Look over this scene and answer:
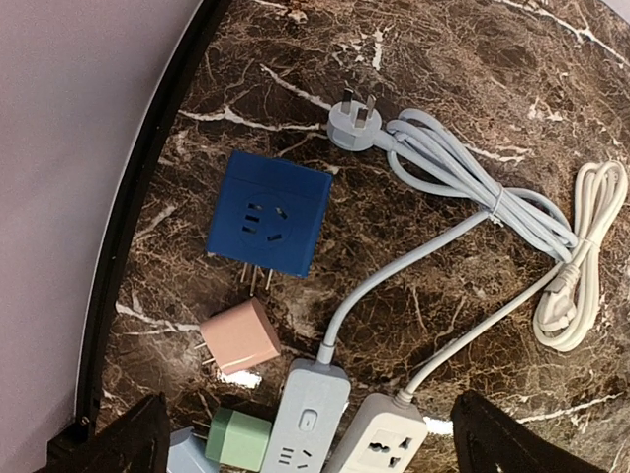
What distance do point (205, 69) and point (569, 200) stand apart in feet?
1.092

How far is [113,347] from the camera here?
235 mm

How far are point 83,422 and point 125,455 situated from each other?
34.4cm

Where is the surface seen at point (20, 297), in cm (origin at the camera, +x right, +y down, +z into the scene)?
(-21.1, 4.4, 17.6)

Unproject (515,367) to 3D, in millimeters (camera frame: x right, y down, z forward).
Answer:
(177, 115, 247)

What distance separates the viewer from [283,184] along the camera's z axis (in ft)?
0.591

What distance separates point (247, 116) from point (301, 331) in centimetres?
16.3

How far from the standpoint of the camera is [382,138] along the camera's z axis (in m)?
0.218

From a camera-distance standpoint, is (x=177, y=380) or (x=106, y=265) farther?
(x=106, y=265)

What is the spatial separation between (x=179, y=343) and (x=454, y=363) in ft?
0.713

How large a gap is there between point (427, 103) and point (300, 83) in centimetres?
10.0

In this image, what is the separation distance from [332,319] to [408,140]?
0.430 feet

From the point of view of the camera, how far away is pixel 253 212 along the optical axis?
7.07 inches

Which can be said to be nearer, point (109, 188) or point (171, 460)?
point (171, 460)

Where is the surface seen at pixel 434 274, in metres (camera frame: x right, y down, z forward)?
(0.090, 0.029, 0.244)

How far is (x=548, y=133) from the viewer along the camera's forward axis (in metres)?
0.247

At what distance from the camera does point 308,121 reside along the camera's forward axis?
240mm

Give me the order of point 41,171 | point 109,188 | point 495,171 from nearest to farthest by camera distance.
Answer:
point 41,171 → point 495,171 → point 109,188

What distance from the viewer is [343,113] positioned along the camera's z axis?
0.220 meters

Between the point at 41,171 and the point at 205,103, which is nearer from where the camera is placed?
the point at 41,171

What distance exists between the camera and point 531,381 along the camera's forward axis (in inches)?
9.78

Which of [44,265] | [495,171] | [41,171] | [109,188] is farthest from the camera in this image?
[109,188]

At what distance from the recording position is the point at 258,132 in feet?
0.782
